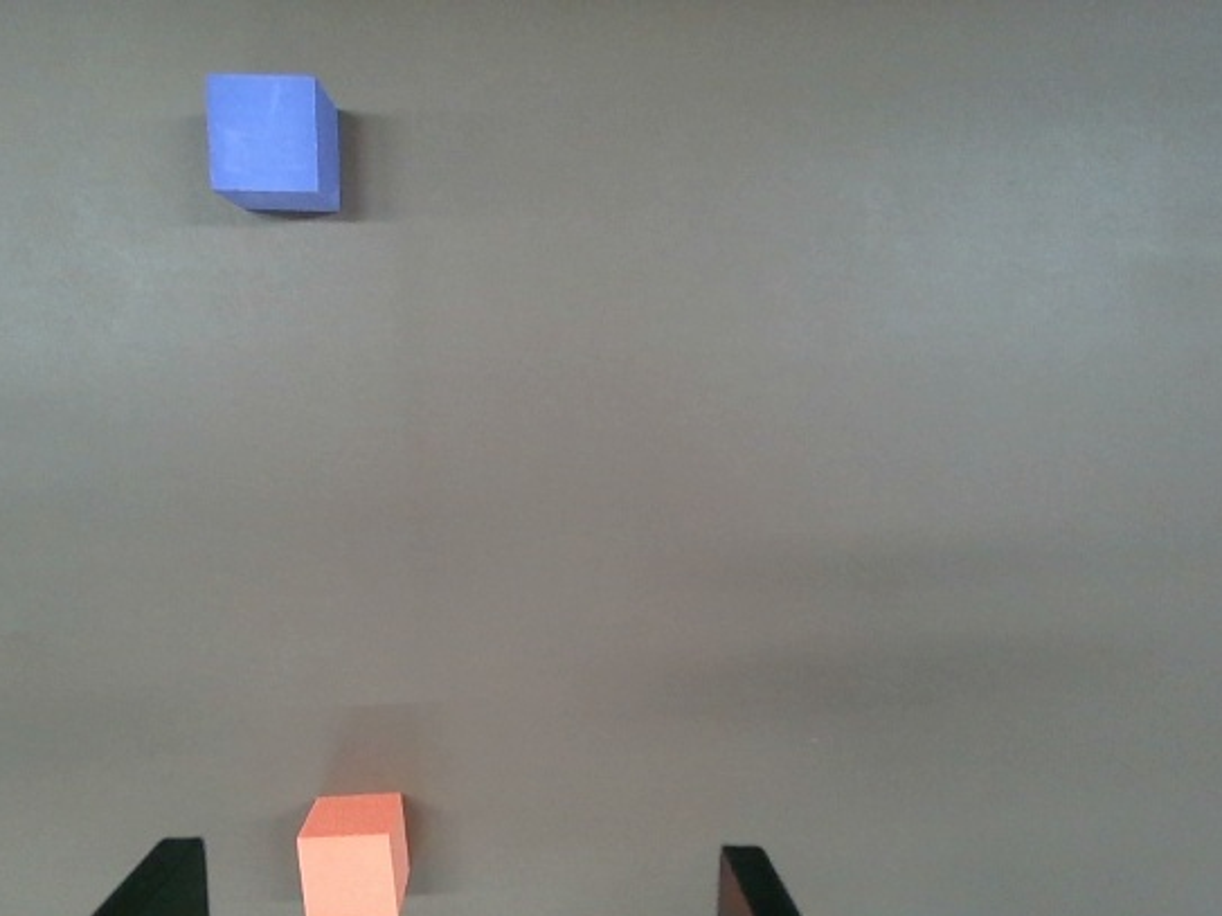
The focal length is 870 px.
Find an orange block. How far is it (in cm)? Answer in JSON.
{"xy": [354, 833], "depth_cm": 56.3}
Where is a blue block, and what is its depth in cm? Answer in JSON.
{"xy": [268, 122], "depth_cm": 47.4}
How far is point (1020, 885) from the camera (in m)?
0.64
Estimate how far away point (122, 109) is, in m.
0.53
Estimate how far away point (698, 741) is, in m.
0.61
